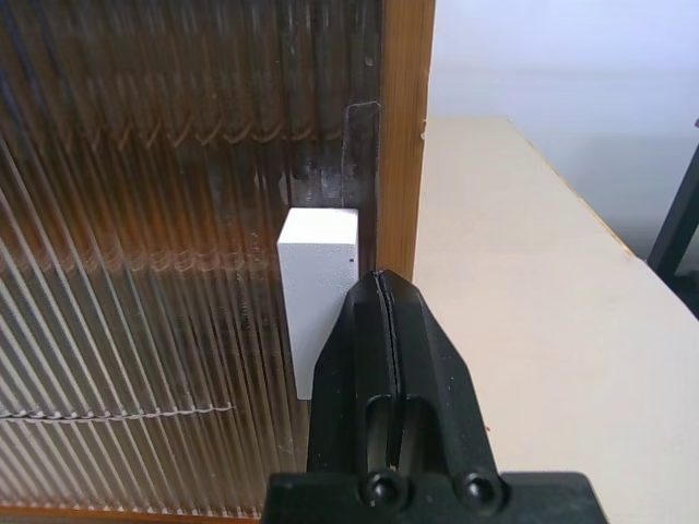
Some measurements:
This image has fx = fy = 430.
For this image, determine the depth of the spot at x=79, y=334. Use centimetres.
13.2 centimetres

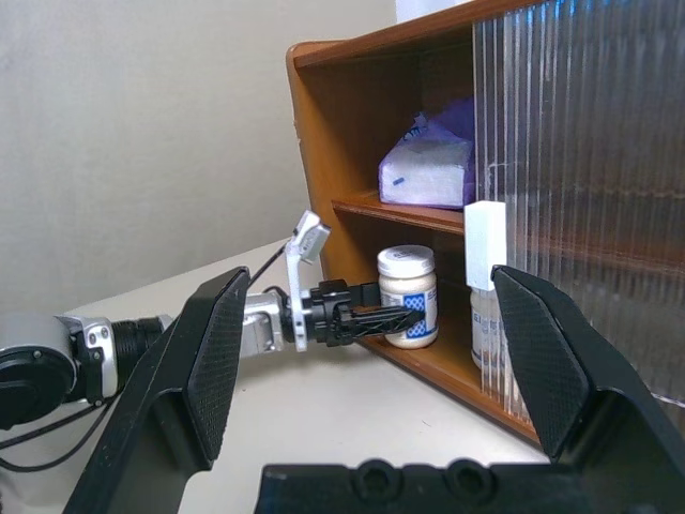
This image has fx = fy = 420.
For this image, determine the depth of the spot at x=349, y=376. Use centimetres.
40.1 centimetres

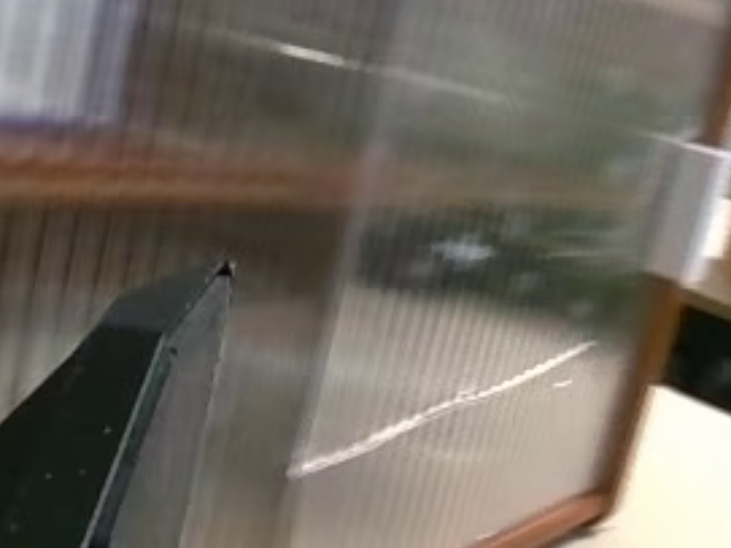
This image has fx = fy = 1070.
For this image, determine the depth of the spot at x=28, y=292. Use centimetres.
22.1 centimetres

